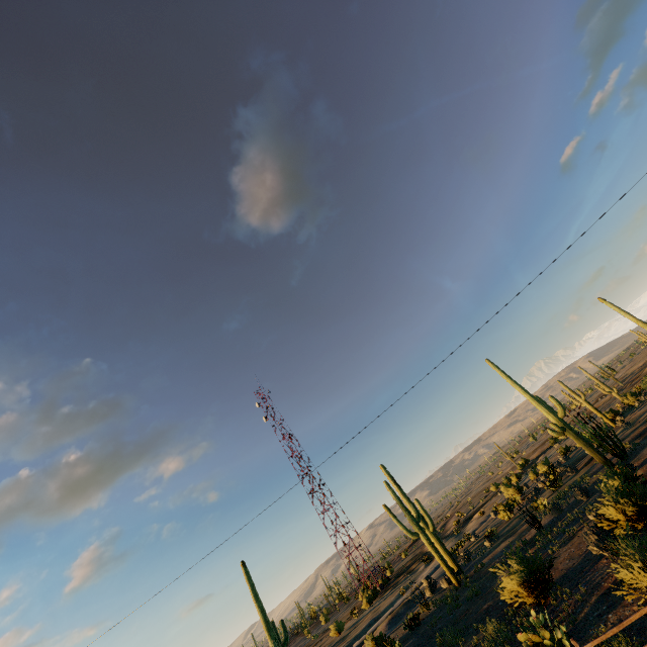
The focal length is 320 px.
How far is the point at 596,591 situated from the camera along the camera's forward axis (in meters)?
10.6

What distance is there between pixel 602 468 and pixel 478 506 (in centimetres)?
6253

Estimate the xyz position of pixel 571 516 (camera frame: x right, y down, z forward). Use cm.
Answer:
(1444, 1121, 1883)

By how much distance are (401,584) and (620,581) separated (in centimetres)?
5498

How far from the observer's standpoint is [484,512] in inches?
2292

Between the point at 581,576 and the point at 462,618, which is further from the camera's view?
the point at 462,618

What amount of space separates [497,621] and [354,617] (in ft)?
185

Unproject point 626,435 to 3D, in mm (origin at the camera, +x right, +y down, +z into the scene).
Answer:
(27230, 10046, 29094)

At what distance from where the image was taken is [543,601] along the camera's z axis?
1246cm

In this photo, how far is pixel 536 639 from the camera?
9.49 metres

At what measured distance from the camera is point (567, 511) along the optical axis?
2116 centimetres

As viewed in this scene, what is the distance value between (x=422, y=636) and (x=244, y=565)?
1239 cm

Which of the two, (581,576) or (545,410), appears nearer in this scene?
(581,576)

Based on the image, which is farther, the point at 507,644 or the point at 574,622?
the point at 507,644

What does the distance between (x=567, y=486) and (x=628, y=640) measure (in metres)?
22.7

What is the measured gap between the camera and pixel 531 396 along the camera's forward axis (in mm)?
24891

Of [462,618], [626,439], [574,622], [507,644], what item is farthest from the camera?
[626,439]

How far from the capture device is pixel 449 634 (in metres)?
15.8

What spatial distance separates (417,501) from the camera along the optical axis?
27625mm

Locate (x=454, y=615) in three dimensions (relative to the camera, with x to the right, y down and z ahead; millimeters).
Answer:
(7613, 16961, 18812)

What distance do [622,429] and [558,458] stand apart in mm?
22929

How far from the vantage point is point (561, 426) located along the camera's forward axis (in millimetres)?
23438

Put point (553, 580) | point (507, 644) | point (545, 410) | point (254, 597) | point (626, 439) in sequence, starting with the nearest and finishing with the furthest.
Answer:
1. point (507, 644)
2. point (553, 580)
3. point (254, 597)
4. point (545, 410)
5. point (626, 439)
